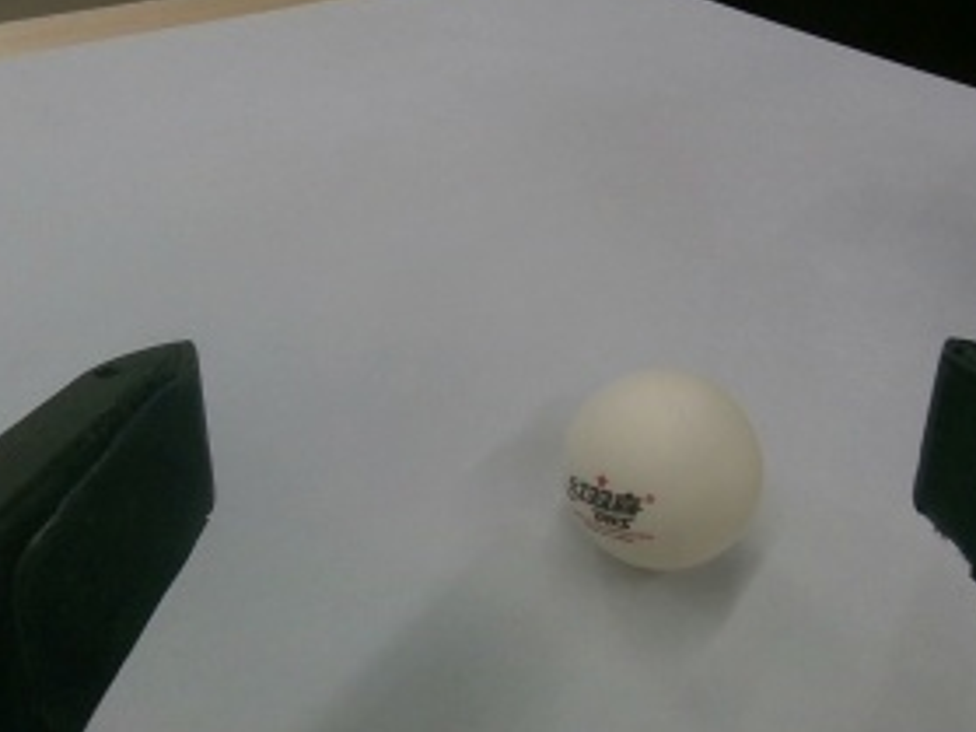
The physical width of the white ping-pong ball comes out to 3.7 cm.
